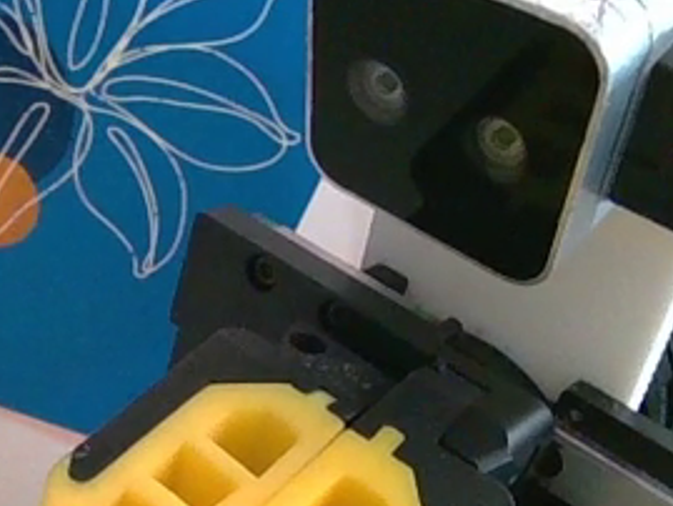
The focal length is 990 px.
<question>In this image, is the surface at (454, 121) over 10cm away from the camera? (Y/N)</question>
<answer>Y</answer>
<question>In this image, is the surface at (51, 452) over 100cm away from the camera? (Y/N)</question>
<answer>N</answer>
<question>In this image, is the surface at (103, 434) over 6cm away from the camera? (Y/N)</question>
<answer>Y</answer>
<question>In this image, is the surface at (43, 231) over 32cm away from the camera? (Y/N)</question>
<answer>Y</answer>
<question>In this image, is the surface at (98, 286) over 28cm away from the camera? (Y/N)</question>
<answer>Y</answer>
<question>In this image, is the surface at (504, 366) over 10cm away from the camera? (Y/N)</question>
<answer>Y</answer>
